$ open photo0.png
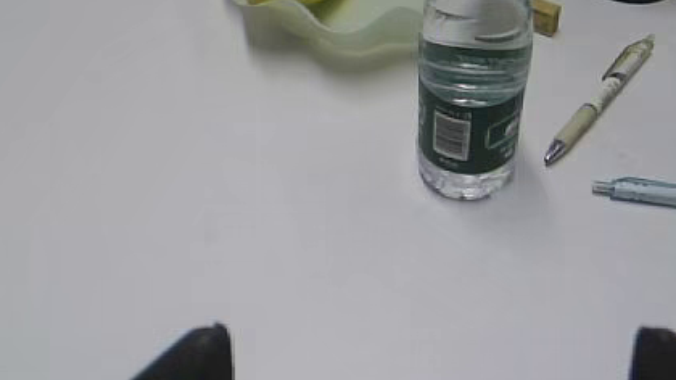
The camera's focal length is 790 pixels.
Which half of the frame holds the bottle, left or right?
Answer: right
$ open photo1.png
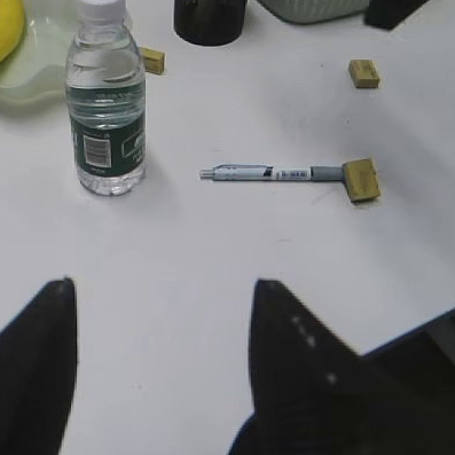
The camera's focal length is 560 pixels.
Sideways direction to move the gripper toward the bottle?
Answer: left
